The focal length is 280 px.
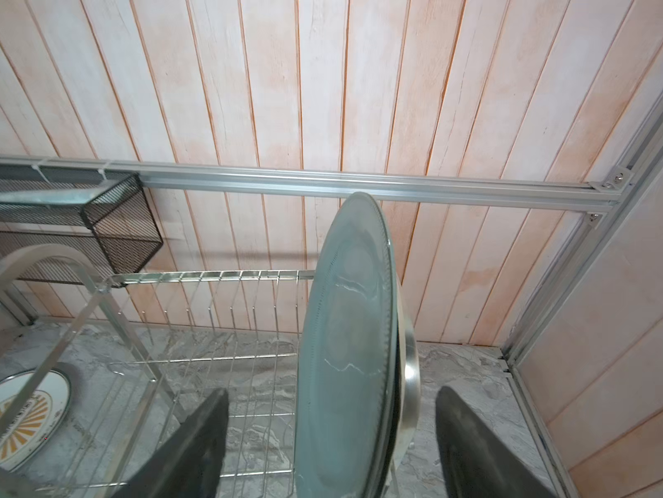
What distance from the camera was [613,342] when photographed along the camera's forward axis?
448 millimetres

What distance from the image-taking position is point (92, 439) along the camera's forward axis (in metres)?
0.49

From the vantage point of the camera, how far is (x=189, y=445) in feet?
0.22

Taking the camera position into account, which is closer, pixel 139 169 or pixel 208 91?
pixel 208 91

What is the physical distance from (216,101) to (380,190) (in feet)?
0.92

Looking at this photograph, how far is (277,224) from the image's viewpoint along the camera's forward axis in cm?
53.3

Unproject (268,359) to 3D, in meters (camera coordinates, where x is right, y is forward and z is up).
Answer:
(-0.140, 0.621, -0.228)

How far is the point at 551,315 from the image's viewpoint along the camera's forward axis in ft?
1.85

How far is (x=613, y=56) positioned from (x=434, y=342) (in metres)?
0.55

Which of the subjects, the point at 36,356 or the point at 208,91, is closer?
the point at 208,91

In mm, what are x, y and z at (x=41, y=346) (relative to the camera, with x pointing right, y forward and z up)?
(-658, 631, -207)

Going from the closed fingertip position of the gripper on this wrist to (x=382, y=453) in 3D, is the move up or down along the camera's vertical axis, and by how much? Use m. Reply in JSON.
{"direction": "down", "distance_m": 0.034}

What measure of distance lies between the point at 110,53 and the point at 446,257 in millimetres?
628

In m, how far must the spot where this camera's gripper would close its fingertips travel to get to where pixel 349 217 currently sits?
0.15

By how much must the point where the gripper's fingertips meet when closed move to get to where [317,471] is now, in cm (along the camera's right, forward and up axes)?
(-0.9, 11.1, -10.3)

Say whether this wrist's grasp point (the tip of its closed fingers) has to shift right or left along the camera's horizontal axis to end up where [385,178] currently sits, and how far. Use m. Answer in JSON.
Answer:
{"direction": "right", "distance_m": 0.085}

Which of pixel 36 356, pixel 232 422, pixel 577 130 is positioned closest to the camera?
pixel 232 422

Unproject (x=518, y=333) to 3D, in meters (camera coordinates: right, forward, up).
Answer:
(0.411, 0.616, -0.173)

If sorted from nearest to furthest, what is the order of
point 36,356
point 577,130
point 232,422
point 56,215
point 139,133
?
point 232,422 → point 56,215 → point 577,130 → point 139,133 → point 36,356

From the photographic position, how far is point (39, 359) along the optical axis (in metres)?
0.61

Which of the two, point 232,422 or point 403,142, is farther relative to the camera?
point 403,142

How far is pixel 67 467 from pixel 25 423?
0.14 meters

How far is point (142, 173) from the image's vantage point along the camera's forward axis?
1.444ft

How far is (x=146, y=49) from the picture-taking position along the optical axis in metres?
0.39

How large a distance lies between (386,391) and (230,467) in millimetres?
65

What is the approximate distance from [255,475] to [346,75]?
601 mm

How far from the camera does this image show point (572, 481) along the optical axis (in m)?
0.50
